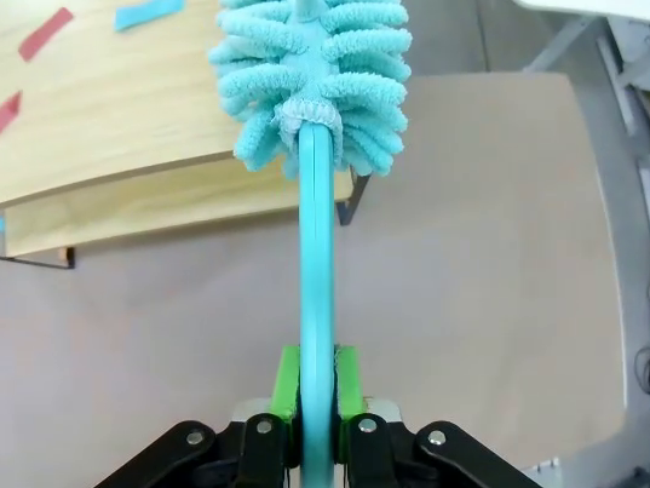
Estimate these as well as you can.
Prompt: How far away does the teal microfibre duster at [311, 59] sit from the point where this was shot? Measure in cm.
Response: about 12.8 cm

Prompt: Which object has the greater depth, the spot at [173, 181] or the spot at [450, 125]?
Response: the spot at [450, 125]

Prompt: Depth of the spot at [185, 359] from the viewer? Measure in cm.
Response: about 55.8 cm

